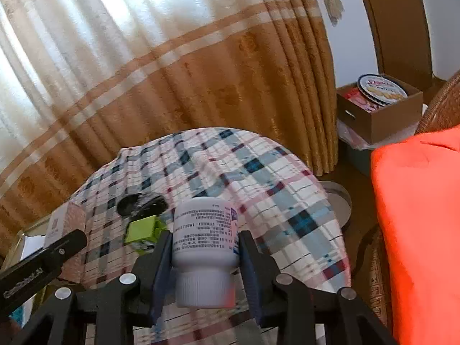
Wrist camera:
Operator: Gust hitting the cardboard box seen at (377, 125) on its centre-facing side: would it move left or right in the photo?
1: left
2: right
Robot: 2: right
Operator: If you faced the camera, which of your ears, left or right, would be farther from the cardboard box seen at (377, 125)?
1: left
2: right
Robot: 2: right
